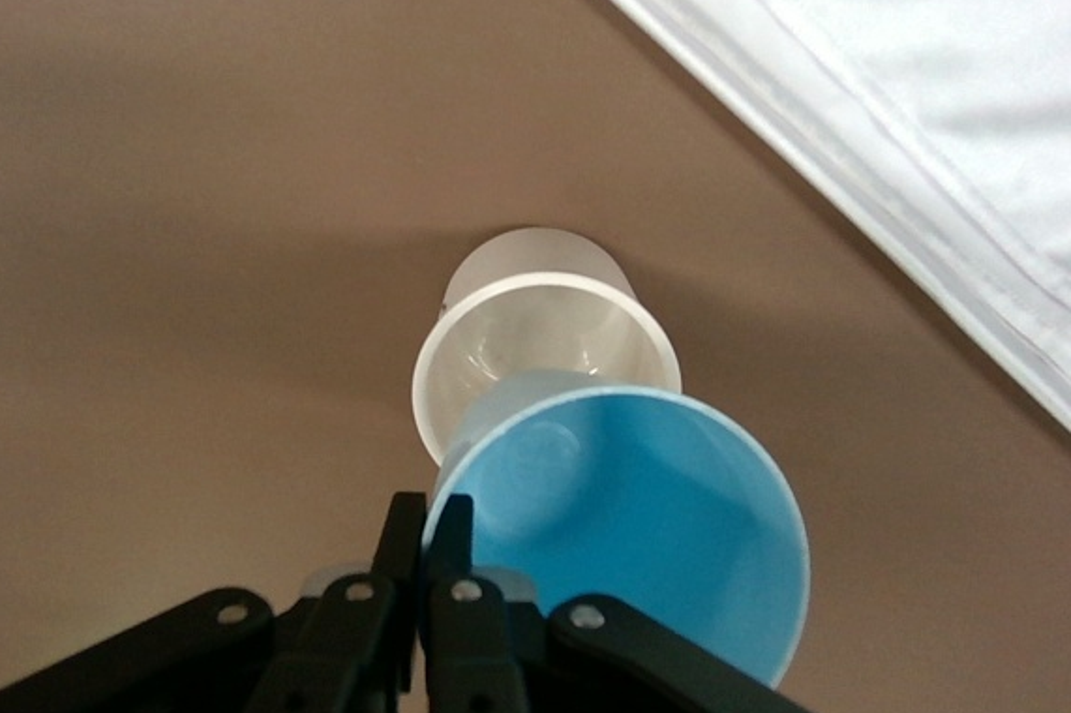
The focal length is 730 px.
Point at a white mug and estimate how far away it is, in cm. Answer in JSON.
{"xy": [533, 336], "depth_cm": 33.2}
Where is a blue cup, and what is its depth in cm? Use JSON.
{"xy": [642, 520], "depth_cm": 20.0}
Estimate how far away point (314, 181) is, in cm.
32.3
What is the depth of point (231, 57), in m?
0.31
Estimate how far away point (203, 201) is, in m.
0.33
